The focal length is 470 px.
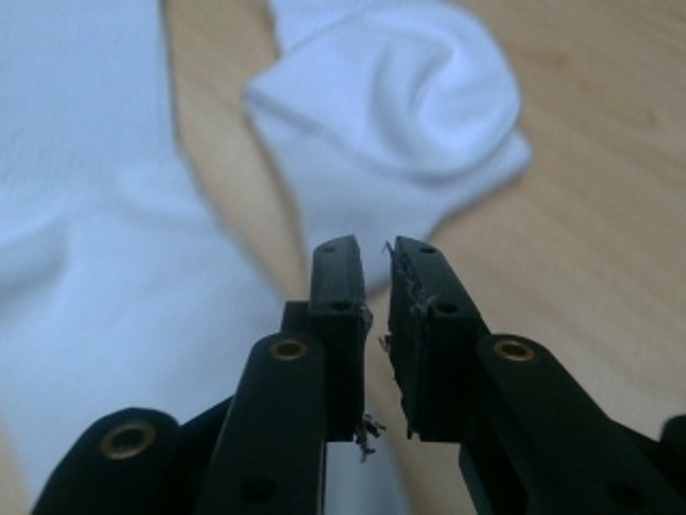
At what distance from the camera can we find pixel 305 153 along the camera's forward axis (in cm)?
15.5

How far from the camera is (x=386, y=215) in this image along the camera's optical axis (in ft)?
0.50

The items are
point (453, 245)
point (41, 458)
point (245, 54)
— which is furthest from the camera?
point (245, 54)

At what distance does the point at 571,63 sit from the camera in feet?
0.64

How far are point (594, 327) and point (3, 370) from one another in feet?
0.58

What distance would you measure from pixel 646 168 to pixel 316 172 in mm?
125

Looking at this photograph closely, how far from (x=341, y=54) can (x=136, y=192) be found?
0.280 feet

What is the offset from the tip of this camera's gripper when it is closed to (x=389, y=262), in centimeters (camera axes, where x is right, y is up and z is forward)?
(0.9, 0.5, 3.0)

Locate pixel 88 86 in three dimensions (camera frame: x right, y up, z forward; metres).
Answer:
(-0.093, 0.062, 0.166)

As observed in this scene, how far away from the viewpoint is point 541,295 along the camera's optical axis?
0.15 m

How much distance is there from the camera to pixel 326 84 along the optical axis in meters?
0.16

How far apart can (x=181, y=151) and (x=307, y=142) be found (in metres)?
0.05

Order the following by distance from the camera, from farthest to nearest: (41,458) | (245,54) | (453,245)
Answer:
(245,54)
(453,245)
(41,458)

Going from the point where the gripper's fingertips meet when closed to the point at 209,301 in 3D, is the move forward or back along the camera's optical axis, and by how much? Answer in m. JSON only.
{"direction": "forward", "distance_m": 0.023}

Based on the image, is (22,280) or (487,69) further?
(487,69)

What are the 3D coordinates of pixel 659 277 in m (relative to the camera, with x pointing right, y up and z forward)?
(0.106, -0.007, 0.159)

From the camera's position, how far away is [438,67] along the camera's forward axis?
0.544 feet

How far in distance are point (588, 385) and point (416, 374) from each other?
0.09 m

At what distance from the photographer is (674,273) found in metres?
0.16

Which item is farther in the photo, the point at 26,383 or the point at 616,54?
the point at 616,54

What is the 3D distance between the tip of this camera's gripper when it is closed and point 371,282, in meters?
0.03

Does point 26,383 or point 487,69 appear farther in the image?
point 487,69

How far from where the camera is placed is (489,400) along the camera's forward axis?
0.07 m

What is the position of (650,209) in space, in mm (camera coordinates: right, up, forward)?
(110, 17, 170)

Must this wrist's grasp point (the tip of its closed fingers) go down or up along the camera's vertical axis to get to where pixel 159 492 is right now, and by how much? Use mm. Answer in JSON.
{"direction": "down", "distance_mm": 19}

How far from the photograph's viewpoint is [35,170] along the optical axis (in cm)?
15.2

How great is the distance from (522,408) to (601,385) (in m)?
0.10
